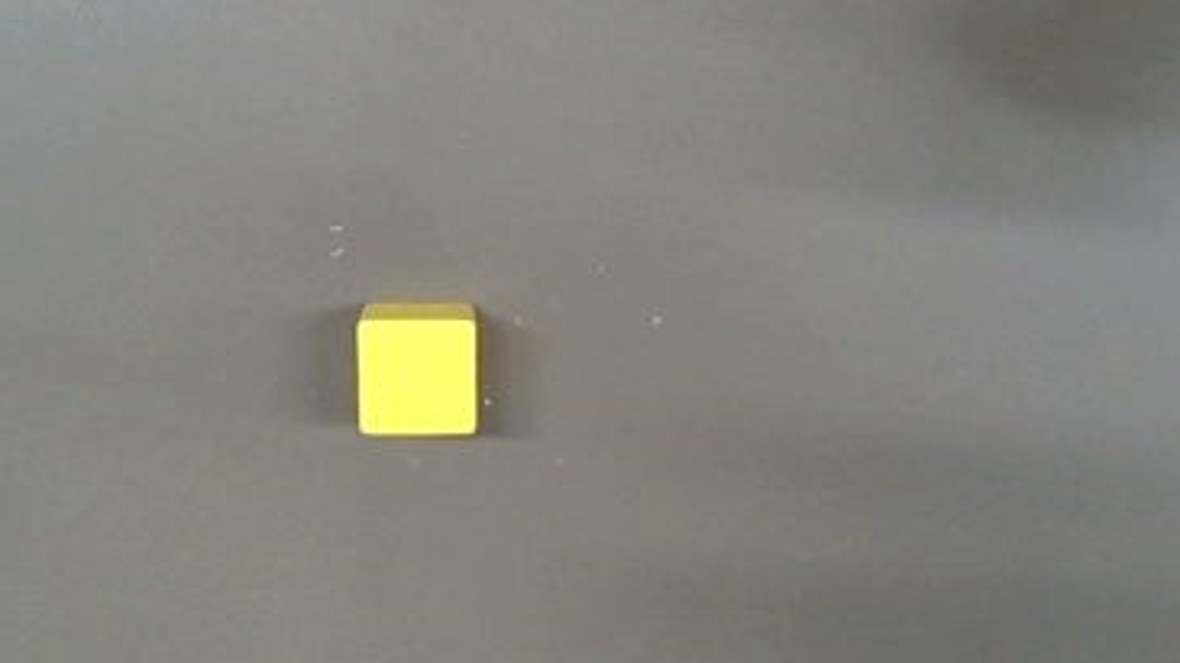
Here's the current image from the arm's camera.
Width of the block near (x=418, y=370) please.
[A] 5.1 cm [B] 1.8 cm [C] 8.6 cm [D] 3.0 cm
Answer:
A
